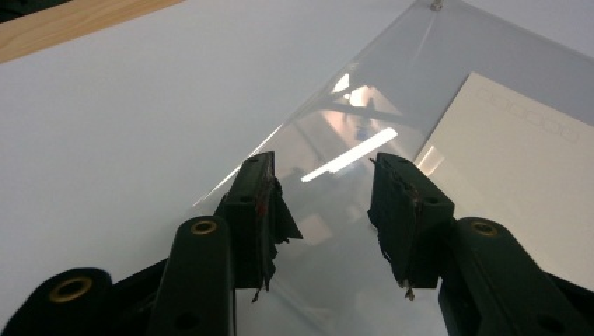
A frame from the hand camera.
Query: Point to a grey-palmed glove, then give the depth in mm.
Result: no grey-palmed glove in view
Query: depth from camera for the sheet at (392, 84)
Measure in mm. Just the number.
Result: 202
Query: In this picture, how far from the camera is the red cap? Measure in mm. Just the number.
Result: red cap not found
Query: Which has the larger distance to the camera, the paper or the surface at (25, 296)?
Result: paper
